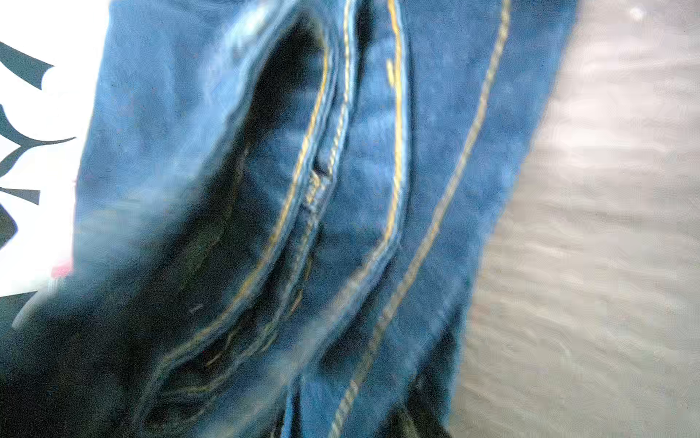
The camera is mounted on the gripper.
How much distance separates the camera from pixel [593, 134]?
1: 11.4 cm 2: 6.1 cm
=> 2
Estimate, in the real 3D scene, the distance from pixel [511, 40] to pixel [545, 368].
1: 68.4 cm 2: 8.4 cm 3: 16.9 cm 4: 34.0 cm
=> 2
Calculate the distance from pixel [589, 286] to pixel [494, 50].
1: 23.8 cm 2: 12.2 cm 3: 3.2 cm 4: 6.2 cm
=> 4
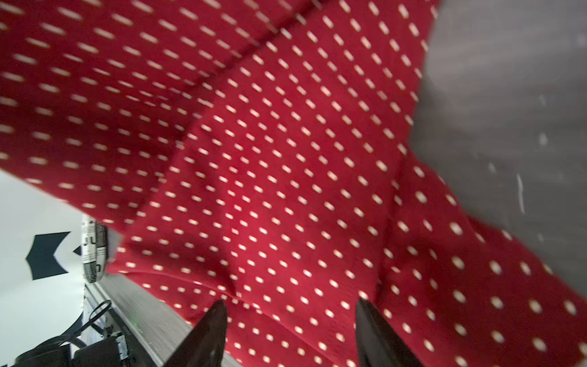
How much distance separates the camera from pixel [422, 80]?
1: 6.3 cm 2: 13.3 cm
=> 2
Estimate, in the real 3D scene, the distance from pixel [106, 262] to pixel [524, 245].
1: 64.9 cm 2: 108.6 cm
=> 1
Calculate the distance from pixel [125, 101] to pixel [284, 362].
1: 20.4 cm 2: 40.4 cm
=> 1
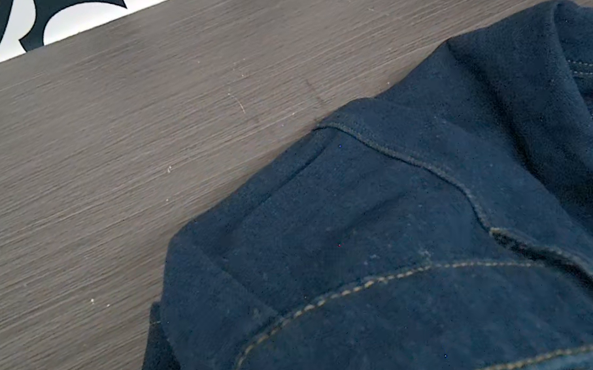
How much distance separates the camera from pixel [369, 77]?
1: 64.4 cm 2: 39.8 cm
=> 2
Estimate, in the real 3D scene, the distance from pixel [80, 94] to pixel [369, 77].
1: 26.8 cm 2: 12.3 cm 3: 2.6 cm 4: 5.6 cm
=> 1
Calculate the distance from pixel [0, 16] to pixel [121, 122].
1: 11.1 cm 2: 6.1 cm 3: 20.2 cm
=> 3
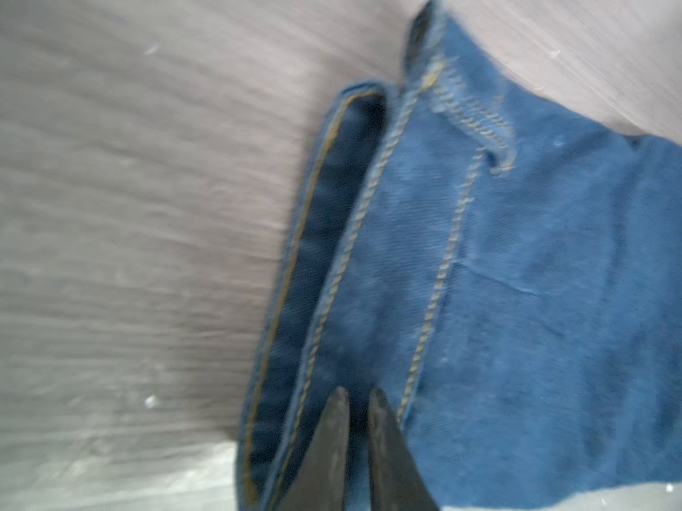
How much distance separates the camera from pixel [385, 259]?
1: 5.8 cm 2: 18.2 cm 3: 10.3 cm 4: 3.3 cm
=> 3
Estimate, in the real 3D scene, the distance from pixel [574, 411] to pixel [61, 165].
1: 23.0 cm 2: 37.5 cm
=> 1
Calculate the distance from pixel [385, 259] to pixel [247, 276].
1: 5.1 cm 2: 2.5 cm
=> 1
